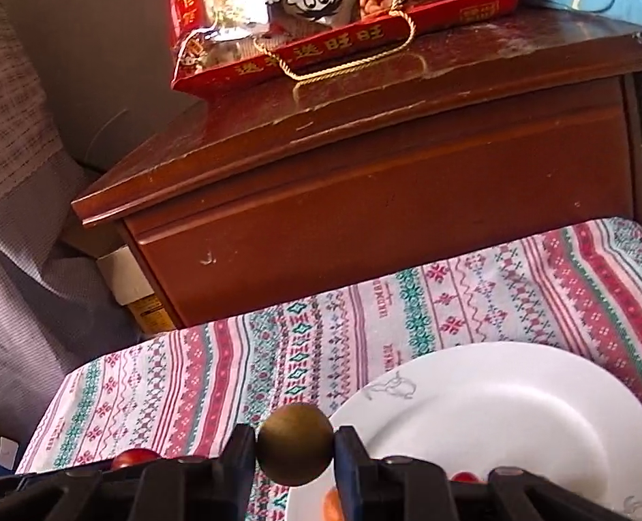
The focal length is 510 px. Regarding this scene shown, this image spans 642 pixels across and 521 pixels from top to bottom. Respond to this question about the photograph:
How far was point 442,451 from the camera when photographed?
266 mm

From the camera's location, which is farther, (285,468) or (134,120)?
(134,120)

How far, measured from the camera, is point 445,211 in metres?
0.39

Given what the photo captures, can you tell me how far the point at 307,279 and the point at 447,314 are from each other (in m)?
0.13

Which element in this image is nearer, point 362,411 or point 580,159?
point 362,411

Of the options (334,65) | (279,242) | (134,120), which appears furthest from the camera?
(134,120)

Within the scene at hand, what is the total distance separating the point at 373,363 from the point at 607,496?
0.622ft

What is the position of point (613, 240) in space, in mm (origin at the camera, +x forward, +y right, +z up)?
(364, 237, 22)

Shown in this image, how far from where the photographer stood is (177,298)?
1.515ft

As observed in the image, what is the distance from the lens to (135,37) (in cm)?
72.6

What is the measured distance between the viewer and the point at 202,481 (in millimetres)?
94

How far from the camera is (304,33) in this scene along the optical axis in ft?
1.70

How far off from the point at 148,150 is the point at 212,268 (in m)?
0.15

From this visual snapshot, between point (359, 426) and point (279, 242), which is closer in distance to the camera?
point (359, 426)

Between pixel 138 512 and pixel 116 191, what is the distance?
0.36 m

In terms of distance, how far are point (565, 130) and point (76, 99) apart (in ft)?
2.49

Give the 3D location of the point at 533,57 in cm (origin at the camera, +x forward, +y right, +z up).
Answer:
(30.8, 14.6, 14.2)

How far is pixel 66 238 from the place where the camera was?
2.017 ft

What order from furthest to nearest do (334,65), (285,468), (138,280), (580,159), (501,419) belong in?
(138,280) → (334,65) → (580,159) → (501,419) → (285,468)

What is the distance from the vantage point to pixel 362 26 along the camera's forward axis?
499mm

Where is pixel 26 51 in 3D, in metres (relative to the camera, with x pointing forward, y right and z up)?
(0.719, -0.496, 0.378)

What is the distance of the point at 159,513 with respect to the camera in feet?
0.23

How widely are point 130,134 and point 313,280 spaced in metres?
0.55
